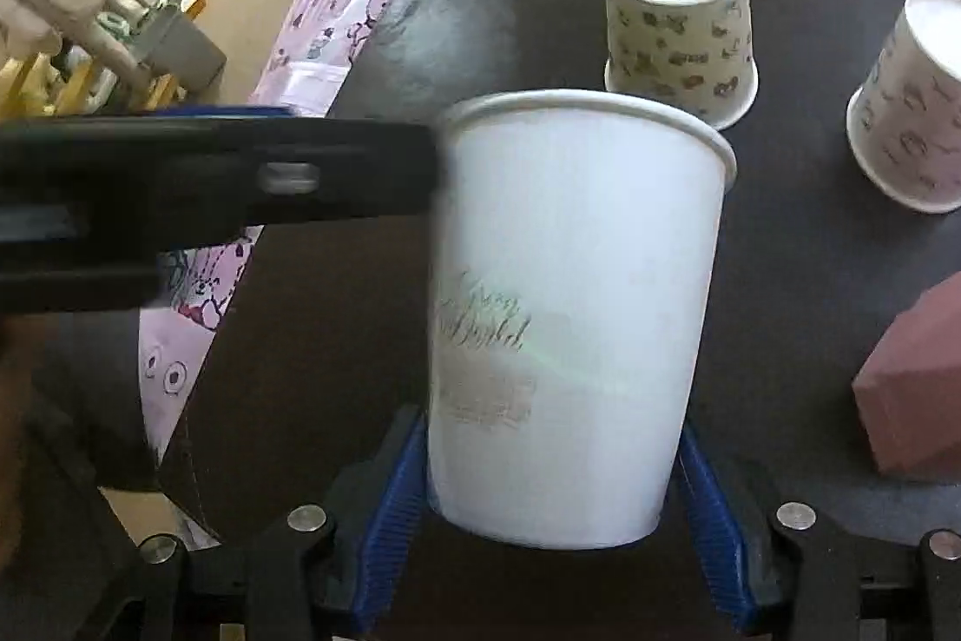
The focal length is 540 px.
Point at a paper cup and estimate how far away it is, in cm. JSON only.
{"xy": [580, 205], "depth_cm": 9.6}
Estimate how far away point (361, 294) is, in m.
0.237
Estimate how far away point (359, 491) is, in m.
0.086
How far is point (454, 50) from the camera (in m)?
0.273
